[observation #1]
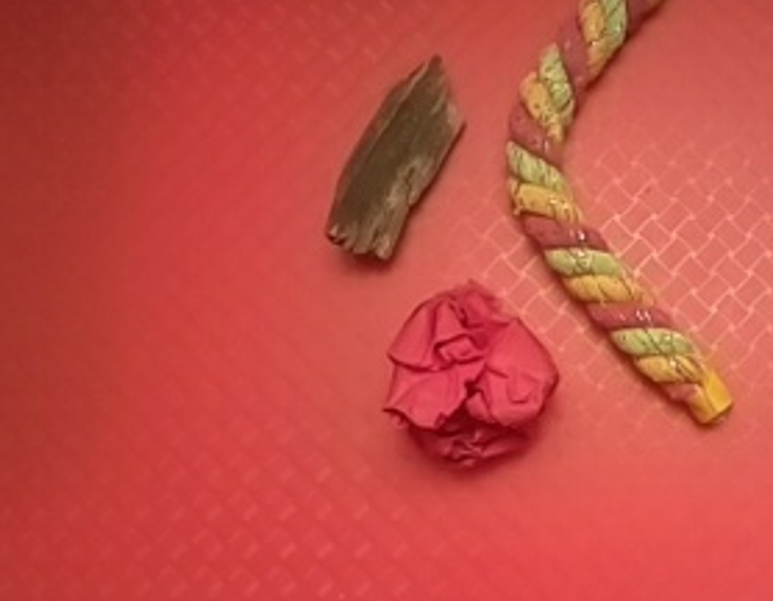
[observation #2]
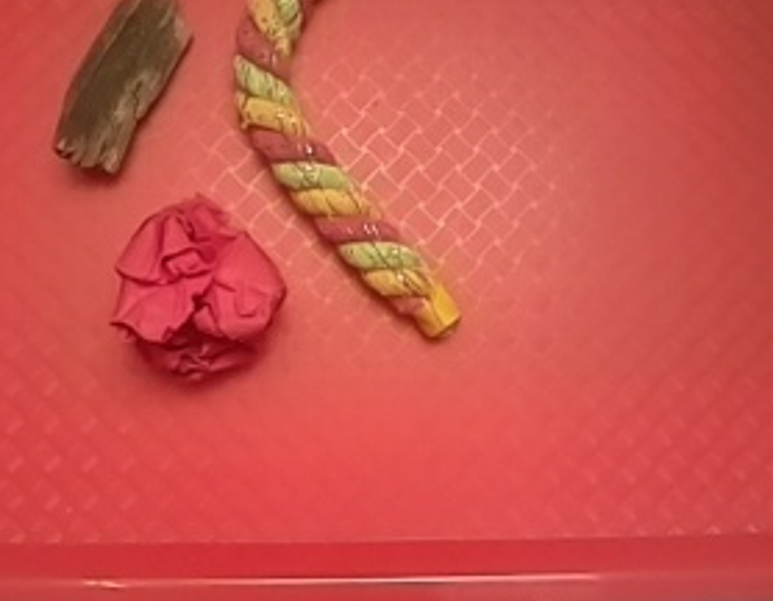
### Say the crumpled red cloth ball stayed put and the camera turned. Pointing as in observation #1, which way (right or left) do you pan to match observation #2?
right

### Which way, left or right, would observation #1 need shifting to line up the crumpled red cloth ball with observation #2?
left

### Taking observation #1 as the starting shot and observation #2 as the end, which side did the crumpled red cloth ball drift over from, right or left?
right

